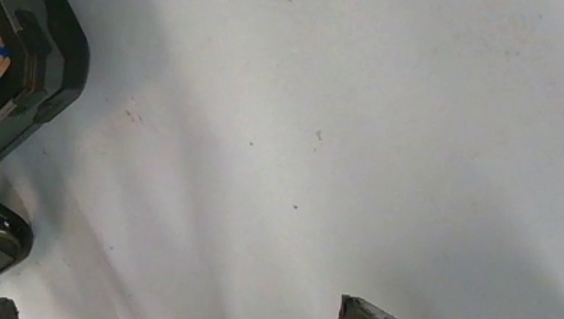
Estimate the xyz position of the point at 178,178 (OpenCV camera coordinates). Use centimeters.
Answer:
(-5.5, 1.0, 32.2)

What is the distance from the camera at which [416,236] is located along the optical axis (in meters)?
0.278

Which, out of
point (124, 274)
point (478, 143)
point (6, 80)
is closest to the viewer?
point (478, 143)

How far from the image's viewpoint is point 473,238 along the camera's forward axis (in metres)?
0.268

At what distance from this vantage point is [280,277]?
12.08 inches

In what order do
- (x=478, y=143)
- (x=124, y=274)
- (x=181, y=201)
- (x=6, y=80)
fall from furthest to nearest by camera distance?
(x=124, y=274)
(x=181, y=201)
(x=6, y=80)
(x=478, y=143)

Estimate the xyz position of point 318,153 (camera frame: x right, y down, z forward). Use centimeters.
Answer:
(1.5, -0.2, 29.0)

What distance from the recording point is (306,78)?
11.30 inches

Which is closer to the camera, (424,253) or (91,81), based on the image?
(424,253)

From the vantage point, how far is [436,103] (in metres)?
0.267

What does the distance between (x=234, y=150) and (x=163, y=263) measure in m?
0.079

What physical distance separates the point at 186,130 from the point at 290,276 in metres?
0.090

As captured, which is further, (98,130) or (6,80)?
(98,130)

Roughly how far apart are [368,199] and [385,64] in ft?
0.190

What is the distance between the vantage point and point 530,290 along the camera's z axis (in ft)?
0.862

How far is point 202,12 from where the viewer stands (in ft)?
0.994

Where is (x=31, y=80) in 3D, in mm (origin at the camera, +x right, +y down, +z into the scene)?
(-119, -38, 287)

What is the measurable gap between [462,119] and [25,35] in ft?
0.645

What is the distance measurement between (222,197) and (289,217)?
1.44 inches

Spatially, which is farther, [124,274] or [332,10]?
[124,274]

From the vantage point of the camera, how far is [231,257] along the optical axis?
1.038 ft

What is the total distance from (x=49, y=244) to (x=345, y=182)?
196mm

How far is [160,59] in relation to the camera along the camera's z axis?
0.316m
